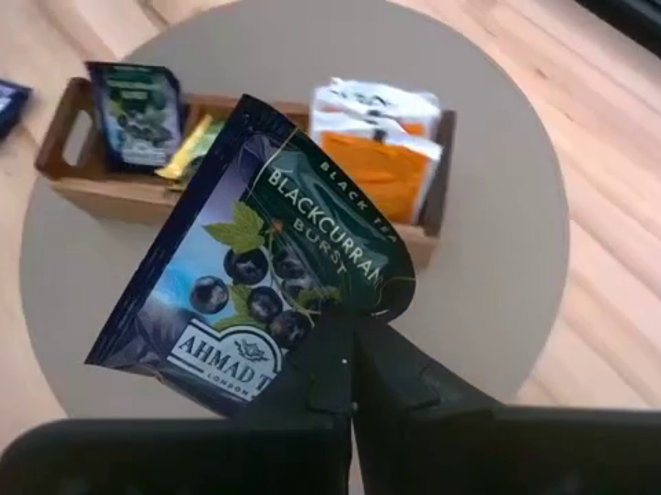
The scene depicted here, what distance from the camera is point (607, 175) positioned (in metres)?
0.295

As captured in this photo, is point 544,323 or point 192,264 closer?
point 192,264

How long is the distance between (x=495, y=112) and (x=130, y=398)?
30.8 centimetres

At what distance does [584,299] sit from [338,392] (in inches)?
10.04

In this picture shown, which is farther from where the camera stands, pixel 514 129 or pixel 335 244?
pixel 514 129

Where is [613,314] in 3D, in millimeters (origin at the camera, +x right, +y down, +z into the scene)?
(164, 39, 267)

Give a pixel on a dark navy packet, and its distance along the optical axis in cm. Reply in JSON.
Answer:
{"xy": [254, 268], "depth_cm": 10.9}

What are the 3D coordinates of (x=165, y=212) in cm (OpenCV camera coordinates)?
(-10.2, -2.2, 27.1)

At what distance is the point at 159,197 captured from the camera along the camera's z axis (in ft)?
0.852

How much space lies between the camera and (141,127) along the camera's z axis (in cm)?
28.4

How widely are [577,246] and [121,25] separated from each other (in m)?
0.395

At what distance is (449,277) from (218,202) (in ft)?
0.667

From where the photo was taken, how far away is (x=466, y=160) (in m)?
0.306

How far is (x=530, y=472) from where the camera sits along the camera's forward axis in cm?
3.7

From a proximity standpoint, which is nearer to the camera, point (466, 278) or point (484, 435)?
point (484, 435)

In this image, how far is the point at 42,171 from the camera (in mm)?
258

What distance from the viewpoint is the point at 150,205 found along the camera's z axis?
0.872 feet

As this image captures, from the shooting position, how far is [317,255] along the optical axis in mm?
112
